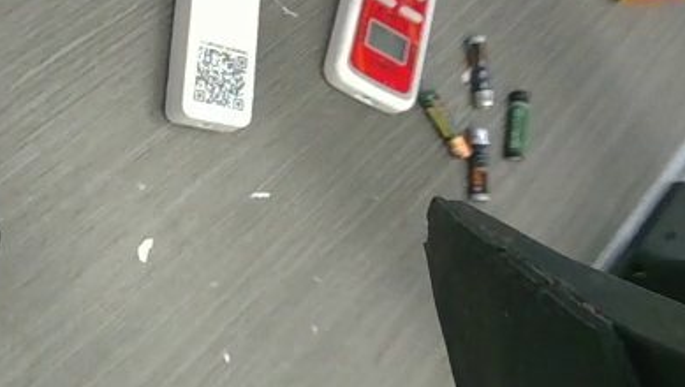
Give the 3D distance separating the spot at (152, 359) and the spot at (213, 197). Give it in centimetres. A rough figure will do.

They're about 8cm apart.

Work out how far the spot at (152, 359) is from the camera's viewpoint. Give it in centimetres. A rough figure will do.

Estimated at 33cm.

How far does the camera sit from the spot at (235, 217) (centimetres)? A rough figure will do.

The spot at (235, 217) sits about 36cm away.

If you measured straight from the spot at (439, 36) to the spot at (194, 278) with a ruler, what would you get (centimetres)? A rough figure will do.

The distance is about 21cm.

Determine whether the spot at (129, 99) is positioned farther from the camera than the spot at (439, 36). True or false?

false

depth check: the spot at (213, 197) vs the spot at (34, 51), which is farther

Farther: the spot at (213, 197)

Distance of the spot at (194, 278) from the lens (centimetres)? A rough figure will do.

Its depth is about 34cm.

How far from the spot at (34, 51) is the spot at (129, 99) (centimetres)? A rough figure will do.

Somewhere around 5cm.

